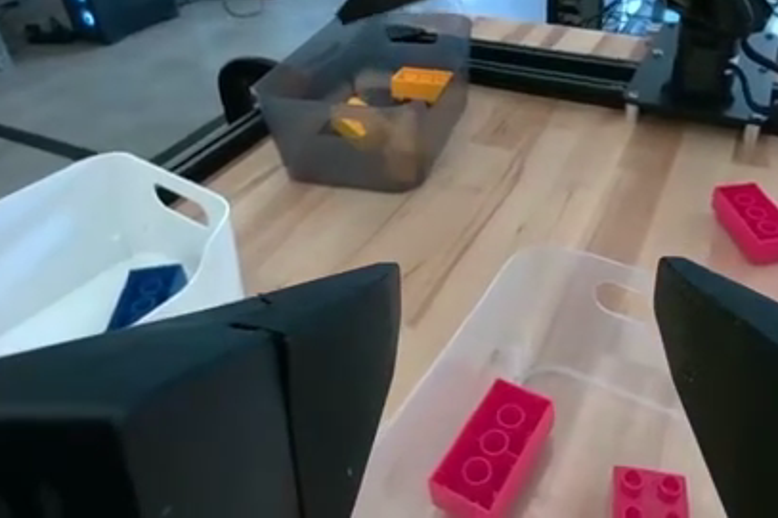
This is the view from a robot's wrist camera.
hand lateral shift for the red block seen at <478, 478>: left: 0.7 cm
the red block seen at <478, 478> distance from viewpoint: 28.0 cm
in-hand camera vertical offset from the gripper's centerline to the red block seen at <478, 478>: down: 16.8 cm
